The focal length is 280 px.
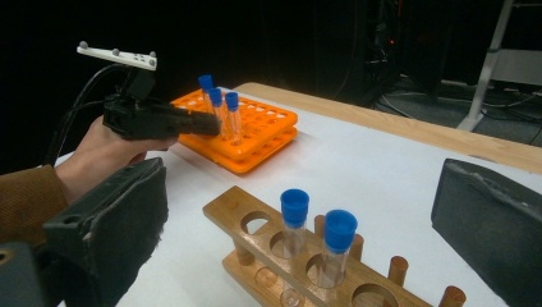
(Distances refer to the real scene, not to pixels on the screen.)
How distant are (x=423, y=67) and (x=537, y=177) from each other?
1.537m

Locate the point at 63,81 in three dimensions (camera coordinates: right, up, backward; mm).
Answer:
(-677, 239, -900)

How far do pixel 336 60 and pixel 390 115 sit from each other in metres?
1.132

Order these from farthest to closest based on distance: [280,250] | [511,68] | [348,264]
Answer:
1. [511,68]
2. [280,250]
3. [348,264]

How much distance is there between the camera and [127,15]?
3.306 feet

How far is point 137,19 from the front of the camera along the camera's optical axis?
1040 mm

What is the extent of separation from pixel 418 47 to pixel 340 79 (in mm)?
563

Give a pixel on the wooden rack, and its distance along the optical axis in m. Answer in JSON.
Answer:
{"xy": [256, 236], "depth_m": 0.190}

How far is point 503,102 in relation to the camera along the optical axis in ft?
5.163

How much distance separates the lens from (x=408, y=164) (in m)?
0.359

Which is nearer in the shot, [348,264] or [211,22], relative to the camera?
[348,264]

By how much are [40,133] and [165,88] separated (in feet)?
1.563

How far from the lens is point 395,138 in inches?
16.11

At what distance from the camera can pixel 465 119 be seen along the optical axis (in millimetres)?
1467

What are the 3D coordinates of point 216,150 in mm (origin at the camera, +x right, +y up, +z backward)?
(-74, 5, -385)

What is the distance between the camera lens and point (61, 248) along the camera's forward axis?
0.055 m

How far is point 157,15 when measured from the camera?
3.602 feet

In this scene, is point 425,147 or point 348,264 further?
point 425,147
